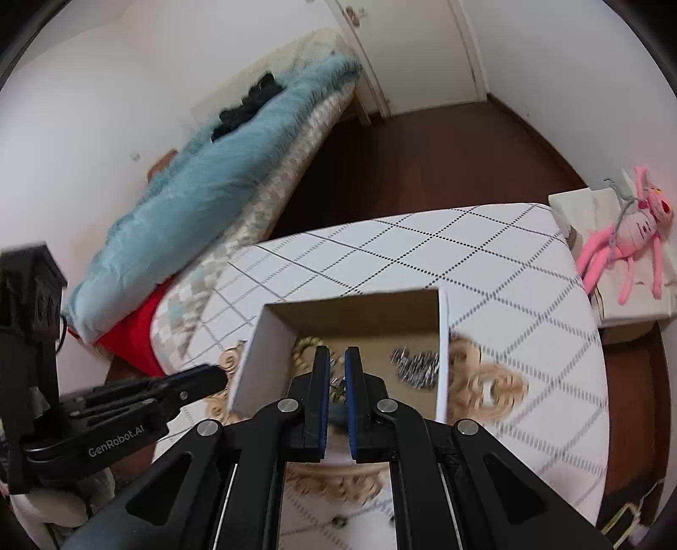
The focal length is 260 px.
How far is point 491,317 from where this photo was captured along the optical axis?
0.732 feet

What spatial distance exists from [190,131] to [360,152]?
1.77 meters

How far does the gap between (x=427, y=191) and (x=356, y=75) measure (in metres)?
1.08

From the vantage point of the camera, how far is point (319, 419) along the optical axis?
0.233 ft

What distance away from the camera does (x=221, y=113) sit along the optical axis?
4.060 ft

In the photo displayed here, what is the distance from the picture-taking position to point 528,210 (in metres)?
0.27

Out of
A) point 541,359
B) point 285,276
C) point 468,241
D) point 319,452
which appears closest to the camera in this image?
point 319,452

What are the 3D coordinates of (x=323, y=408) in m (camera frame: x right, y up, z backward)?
(-0.004, -0.038, -0.077)

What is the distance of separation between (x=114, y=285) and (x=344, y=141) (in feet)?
6.01

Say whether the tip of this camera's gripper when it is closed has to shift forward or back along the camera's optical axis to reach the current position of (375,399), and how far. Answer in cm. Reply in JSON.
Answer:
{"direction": "back", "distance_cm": 4.8}

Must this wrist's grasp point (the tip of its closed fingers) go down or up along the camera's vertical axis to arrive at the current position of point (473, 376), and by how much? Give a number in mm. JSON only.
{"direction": "down", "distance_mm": 43}

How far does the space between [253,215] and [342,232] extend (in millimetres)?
293

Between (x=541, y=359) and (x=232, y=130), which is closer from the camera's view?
(x=541, y=359)

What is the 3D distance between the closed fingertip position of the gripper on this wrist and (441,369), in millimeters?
73

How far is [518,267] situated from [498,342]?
0.09 meters

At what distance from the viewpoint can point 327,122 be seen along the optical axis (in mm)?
1001

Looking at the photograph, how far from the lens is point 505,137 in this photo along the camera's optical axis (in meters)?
1.08

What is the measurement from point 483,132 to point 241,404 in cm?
173.4

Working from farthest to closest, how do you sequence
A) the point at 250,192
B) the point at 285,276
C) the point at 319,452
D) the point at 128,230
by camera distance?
the point at 250,192 > the point at 128,230 > the point at 285,276 > the point at 319,452

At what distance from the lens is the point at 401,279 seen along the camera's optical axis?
29.6 centimetres

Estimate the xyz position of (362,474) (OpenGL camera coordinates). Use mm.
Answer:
(23, -166, -188)

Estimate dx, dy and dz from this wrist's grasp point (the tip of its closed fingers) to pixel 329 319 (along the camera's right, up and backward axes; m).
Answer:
(-0.008, 0.005, -0.128)

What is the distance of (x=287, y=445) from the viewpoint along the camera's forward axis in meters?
0.06

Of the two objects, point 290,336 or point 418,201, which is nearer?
point 290,336

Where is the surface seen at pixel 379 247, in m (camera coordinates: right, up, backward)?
(0.057, 0.053, -0.340)

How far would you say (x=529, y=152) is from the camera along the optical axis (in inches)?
37.24
